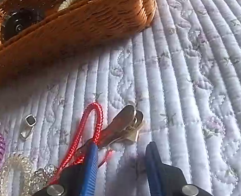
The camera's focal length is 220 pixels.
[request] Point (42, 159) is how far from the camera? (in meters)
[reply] About 0.163 m.
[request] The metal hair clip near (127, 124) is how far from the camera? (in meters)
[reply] About 0.135 m.
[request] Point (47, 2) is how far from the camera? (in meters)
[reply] About 0.303 m.
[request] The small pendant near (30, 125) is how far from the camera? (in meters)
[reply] About 0.186 m.
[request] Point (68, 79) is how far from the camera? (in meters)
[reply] About 0.200 m.
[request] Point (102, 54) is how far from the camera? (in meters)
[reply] About 0.199 m.
